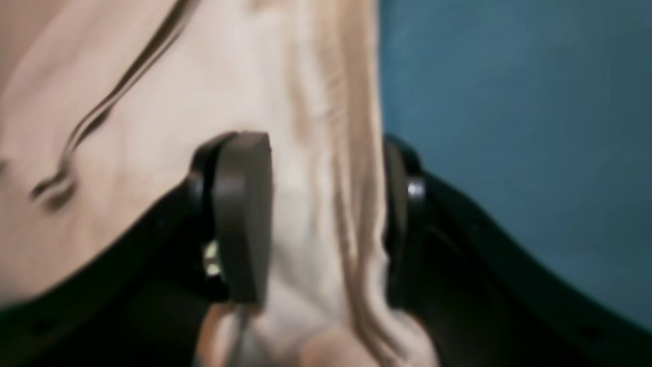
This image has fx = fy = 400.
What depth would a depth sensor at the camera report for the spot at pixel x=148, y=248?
The camera is 73 millimeters from the spot at pixel x=148, y=248.
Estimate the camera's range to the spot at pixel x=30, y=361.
It's 48 millimeters away.
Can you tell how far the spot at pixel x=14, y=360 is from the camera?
That's 48 millimeters.
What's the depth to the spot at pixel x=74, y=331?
Close to 55 millimeters.
